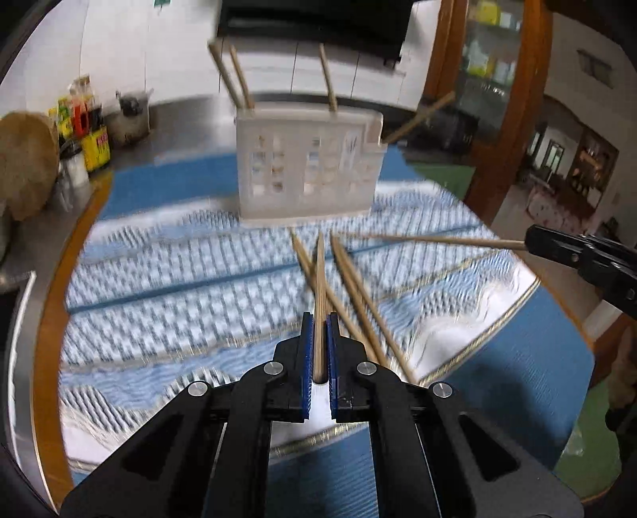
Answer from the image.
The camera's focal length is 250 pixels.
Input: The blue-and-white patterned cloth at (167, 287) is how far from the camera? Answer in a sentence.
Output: The z-distance from the camera to the blue-and-white patterned cloth at (167, 287) is 21.3 centimetres.
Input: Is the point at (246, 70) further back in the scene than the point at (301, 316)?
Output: yes
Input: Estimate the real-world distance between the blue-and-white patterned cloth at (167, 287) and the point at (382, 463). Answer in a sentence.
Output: From the blue-and-white patterned cloth at (167, 287) to the point at (382, 463) it is 24.2 centimetres.
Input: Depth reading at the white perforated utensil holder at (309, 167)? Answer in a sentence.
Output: The estimated depth of the white perforated utensil holder at (309, 167) from the camera is 27.3 centimetres.
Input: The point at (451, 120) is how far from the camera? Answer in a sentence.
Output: From the lens, the point at (451, 120) is about 88.7 centimetres away.
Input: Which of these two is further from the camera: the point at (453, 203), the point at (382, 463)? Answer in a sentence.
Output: Seen from the camera, of the point at (453, 203) and the point at (382, 463) the further one is the point at (453, 203).
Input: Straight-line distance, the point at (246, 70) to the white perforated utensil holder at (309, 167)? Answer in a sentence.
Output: Measured in 3D, the distance from the point at (246, 70) to the white perforated utensil holder at (309, 167) is 90.4 centimetres.
